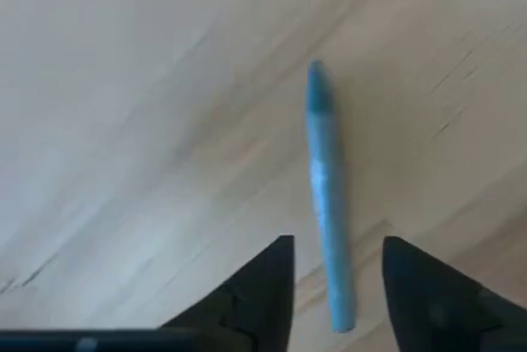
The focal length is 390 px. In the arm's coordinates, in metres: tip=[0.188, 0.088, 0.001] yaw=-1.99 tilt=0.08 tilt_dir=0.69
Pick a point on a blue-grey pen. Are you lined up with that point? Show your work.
Blue-grey pen: at (328, 197)
Spot straight below the gripper: (345, 227)
Gap right in the picture ≈ -0.006 m
Gap up in the picture ≈ 0.011 m
Picture right, in the arm's axes = (cos(yaw), sin(yaw)) = (cos(-1.99), sin(-1.99)) = (-0.407, -0.913)
Picture up, in the arm's axes = (-sin(yaw), cos(yaw)) = (0.913, -0.407)
Move = gap right · picture right + gap up · picture up = -0.006 · (-0.407, -0.913) + 0.011 · (0.913, -0.407) = (0.012, 0.001) m
Goal = tip + move = (0.188, 0.088) + (0.012, 0.001) = (0.200, 0.089) m
Distance to move = √(0.012² + 0.001²) = 0.012 m
Lined up (within 0.02 m)? 0.012 < 0.02, so yes
